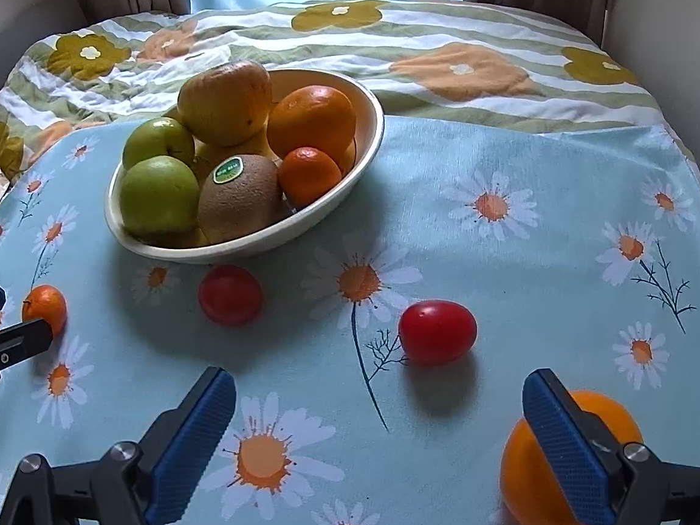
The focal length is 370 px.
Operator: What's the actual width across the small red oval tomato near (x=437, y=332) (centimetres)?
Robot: 3.4 cm
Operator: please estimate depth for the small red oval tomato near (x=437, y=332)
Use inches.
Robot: 6.2 in
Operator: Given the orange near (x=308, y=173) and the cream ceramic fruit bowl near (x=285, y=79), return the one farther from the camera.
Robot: the cream ceramic fruit bowl
